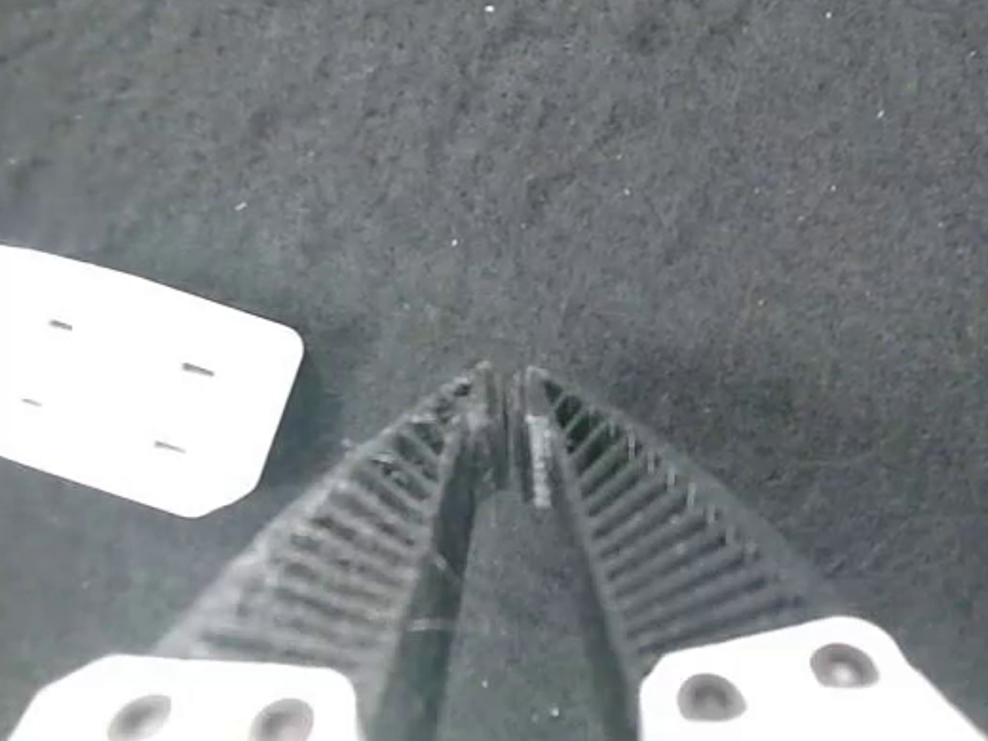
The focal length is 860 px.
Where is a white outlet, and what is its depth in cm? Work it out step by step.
Location: (135, 388)
Opposite edges: (83, 482), (147, 281)
Apparent size = √((147 - 83)² + (482 - 281)²) = 211 px
True size ≈ 3.1 cm
Distance = focal length × true size / apparent size = 860 × 3.1 / 211 = 12.6 cm
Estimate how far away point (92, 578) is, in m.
0.142
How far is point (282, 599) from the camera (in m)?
0.085
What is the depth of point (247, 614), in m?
0.083
